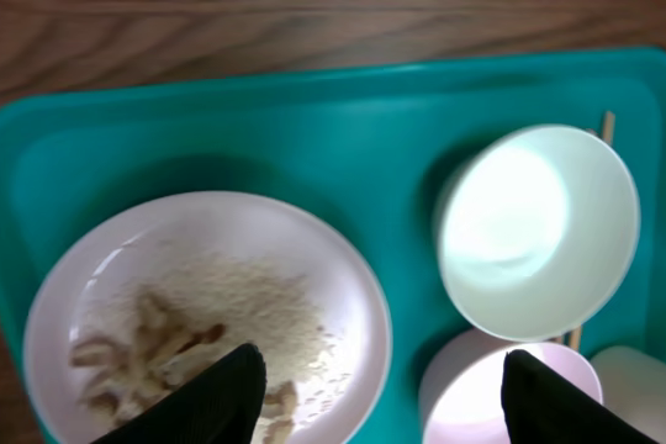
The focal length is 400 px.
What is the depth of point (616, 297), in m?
0.30
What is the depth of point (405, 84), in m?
0.22
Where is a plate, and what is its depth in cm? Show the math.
Pixel: (236, 247)
Endpoints: (28, 317), (389, 317)
Apparent size = 389 - 28 = 361 px
Real size: about 17.9 cm
Depth = focal length * real size / apparent size = 400 * 17.9 / 361 = 19.8 cm
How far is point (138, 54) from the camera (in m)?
0.20
